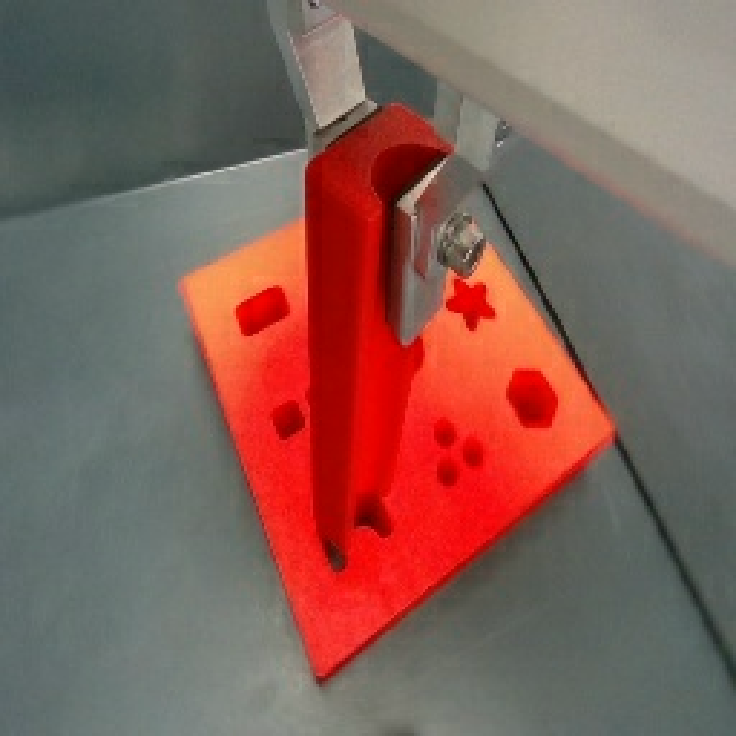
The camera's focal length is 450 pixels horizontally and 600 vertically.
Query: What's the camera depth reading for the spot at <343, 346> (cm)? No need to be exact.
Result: Looks like 15 cm.
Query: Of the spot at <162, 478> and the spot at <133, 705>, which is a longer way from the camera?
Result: The spot at <162, 478> lies farther out.
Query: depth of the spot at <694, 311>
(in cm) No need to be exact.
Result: Its depth is about 33 cm.
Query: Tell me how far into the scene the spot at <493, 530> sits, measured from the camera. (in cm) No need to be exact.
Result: It's roughly 27 cm from the lens.
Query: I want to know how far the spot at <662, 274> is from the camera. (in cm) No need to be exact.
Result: I'd say 34 cm.
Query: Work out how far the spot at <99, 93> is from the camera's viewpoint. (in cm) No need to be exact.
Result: Close to 38 cm.
